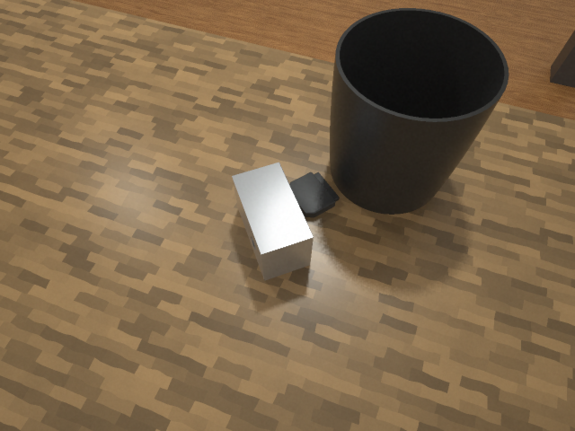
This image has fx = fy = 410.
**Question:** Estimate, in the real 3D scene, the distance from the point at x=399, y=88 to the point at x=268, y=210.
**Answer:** ~6.9 inches

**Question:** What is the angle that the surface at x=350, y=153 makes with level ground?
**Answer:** ~87°

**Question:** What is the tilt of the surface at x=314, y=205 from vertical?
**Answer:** ~89°

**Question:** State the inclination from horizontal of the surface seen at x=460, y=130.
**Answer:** ~89°

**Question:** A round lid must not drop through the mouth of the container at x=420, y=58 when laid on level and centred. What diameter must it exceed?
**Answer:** ~4.4 inches

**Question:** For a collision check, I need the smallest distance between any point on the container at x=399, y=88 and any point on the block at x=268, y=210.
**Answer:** ~1.8 inches

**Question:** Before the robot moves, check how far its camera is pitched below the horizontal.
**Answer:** ~59°

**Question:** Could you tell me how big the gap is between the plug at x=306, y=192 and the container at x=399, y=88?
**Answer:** ~0.3 inches

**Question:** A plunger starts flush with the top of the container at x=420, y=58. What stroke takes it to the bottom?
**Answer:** ~4.6 inches

